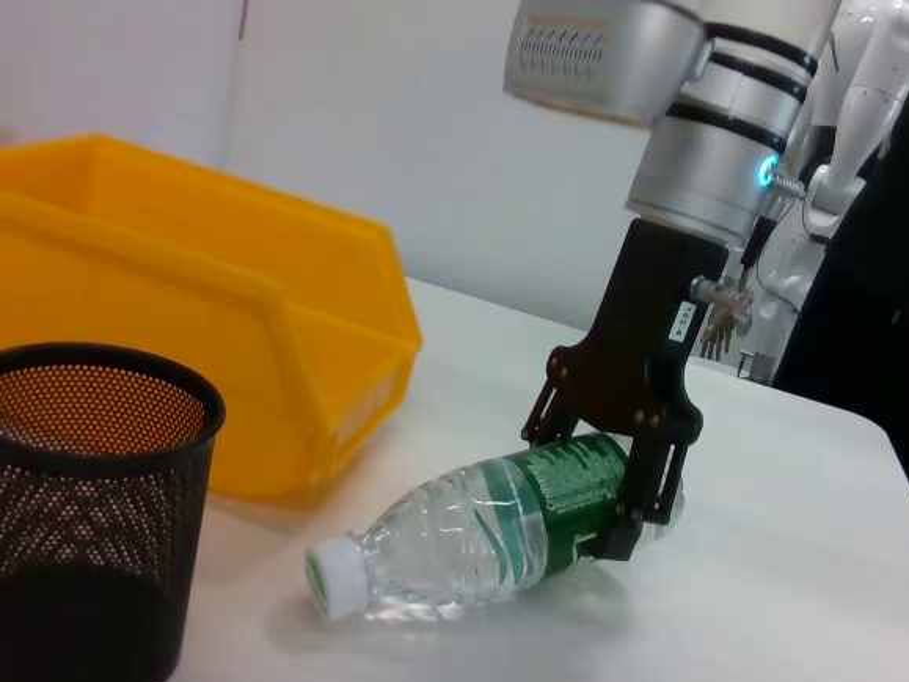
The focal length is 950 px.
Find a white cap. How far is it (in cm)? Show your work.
Position in the image: (336, 566)
Edge pixels: (326, 540), (350, 613)
Size in pixels = √((350 - 326)² + (613 - 540)²) = 77 px
True size ≈ 3.1 cm
Depth = focal length · true size / size in pixels = 950 · 3.1 / 77 = 38.2 cm
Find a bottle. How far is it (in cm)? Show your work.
Position in the image: (500, 525)
Edge pixels: (310, 582), (616, 494)
Size in pixels = √((616 - 310)² + (582 - 494)²) = 318 px
True size ≈ 14.1 cm
Depth = focal length · true size / size in pixels = 950 · 14.1 / 318 = 42.1 cm
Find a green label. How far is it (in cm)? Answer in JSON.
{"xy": [573, 478], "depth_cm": 42.7}
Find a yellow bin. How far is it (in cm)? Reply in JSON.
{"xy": [273, 291], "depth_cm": 40.7}
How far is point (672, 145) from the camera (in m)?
0.392
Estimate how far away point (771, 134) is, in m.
0.386
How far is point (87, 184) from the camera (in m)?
0.551
